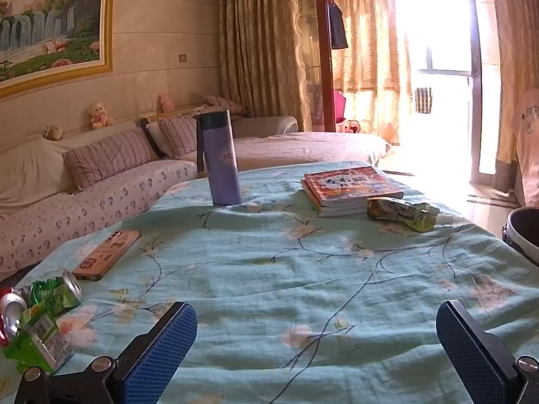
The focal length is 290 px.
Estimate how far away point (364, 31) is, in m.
3.256
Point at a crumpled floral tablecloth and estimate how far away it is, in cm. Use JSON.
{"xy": [328, 287], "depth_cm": 32.6}
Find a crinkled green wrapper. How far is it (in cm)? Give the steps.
Pixel: (401, 214)
Endpoints: (367, 203), (436, 220)
Span in pixels = √((436 - 367)² + (220 - 203)²) = 71 px
Actual span ≈ 11.6 cm
Distance = focal length · actual span / span in pixels = 290 · 11.6 / 71 = 47.4 cm
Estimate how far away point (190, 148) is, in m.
2.063
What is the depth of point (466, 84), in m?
2.938
